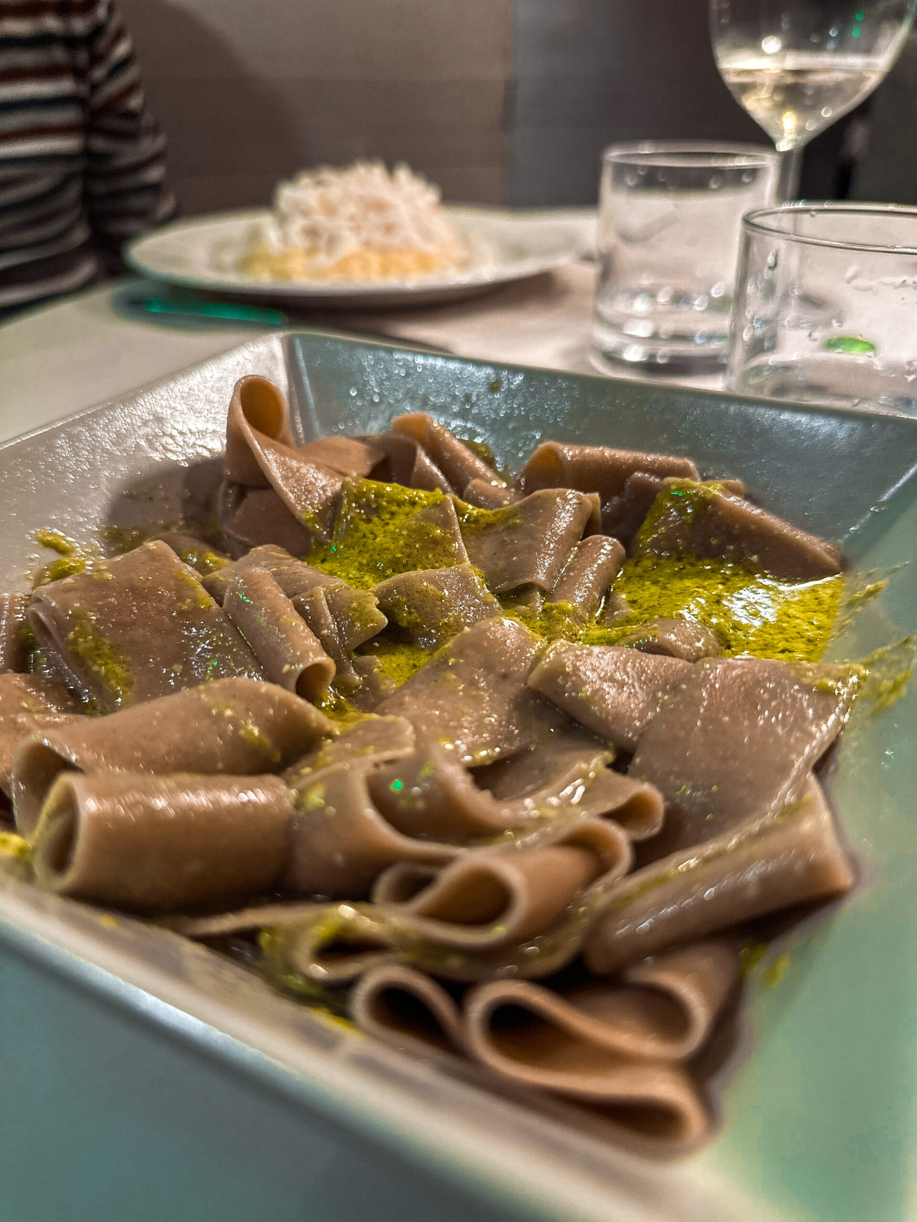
At full length, the drinking glass at column 673, row 251 measures close to 105mm.
The width across the drinking glass at column 673, row 251 works out to 63mm.
Looking through the camera, the pile of grated cheese at column 354, row 227 is about 730mm away.
